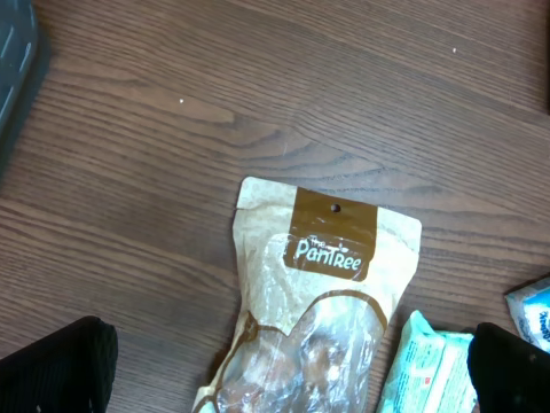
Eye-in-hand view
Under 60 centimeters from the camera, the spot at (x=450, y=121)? yes
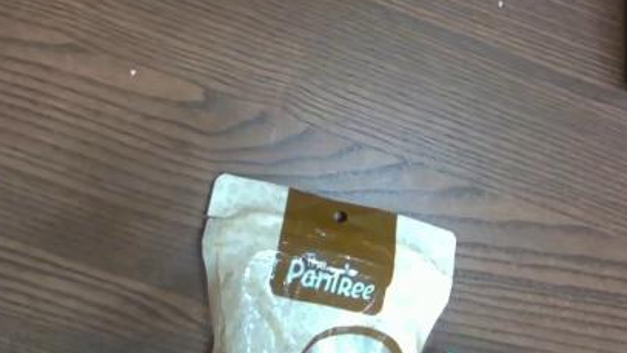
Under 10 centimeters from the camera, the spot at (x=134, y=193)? no
